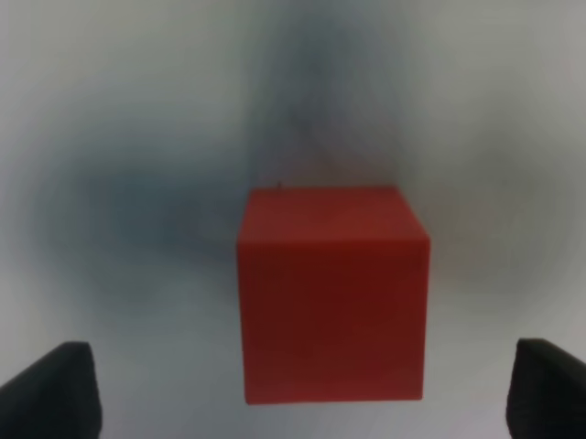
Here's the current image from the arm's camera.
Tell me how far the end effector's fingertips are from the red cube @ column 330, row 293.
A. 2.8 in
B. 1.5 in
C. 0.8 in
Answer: C.
